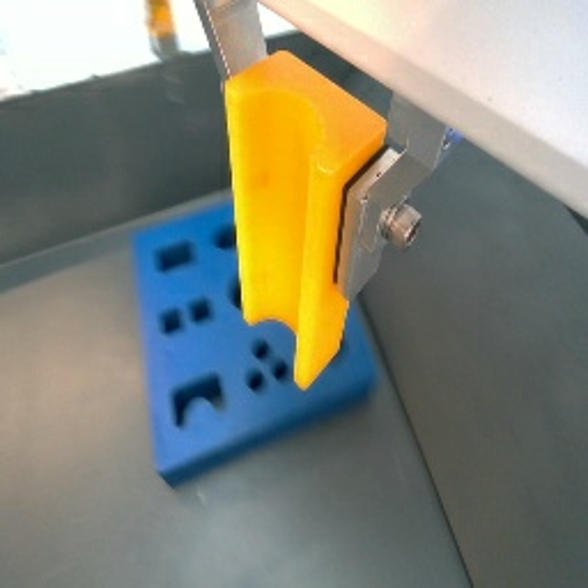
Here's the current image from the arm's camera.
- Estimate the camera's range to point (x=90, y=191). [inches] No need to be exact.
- Roughly 19 in from the viewpoint.
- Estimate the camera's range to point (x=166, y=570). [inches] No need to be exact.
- Roughly 13 in from the viewpoint.
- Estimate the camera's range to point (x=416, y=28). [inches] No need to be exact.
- Roughly 3 in from the viewpoint.
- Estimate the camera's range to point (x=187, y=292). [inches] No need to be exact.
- Roughly 16 in from the viewpoint.
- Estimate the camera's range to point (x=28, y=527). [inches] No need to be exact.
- Roughly 14 in from the viewpoint.
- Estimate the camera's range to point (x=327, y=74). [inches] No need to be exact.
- Roughly 20 in from the viewpoint.
